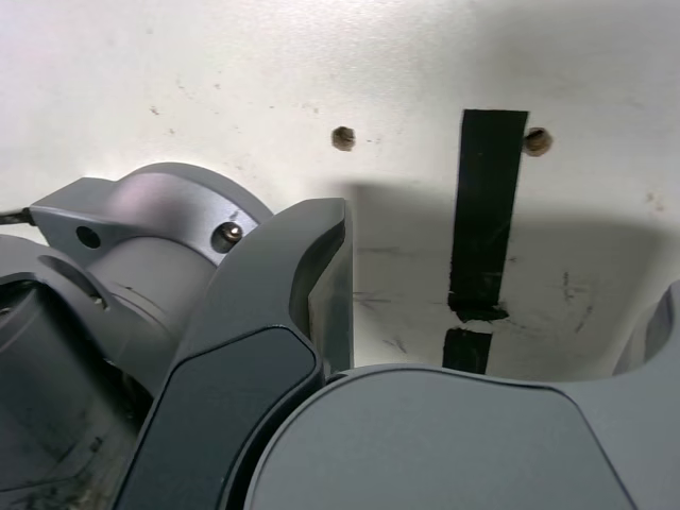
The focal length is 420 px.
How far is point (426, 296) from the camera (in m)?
0.173
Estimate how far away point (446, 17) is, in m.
0.113
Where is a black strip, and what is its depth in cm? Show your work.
Location: (483, 214)
Edges: (454, 212), (512, 216)
Size in the image = √((512 - 454)² + (216 - 212)²) = 58 px
Real size ≈ 1.9 cm
Depth = focal length · real size / size in the image = 420 · 1.9 / 58 = 13.8 cm
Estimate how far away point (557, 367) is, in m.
0.175
